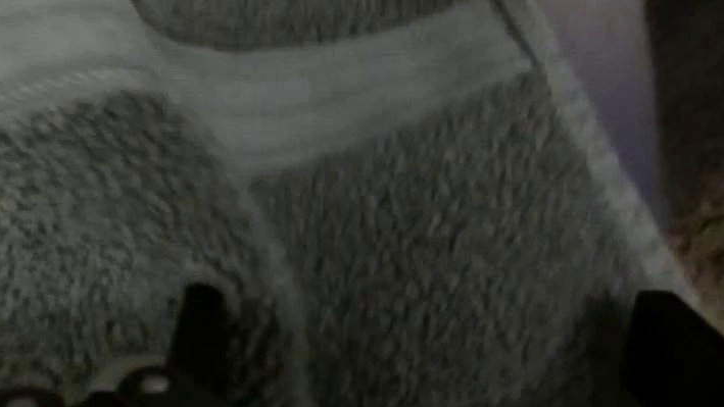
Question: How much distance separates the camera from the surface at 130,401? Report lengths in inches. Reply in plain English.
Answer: About 4 inches from the camera.

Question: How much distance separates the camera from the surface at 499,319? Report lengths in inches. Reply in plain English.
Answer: About 7 inches from the camera.

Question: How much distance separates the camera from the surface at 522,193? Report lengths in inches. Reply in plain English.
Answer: About 7 inches from the camera.

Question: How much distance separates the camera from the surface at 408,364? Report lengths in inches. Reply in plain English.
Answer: About 6 inches from the camera.

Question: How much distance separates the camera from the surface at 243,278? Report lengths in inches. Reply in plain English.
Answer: About 6 inches from the camera.

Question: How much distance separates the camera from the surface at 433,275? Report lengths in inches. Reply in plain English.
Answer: About 7 inches from the camera.

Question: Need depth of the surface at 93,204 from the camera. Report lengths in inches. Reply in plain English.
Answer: Its depth is about 6 inches.

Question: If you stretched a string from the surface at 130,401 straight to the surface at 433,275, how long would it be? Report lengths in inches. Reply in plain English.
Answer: 3 inches

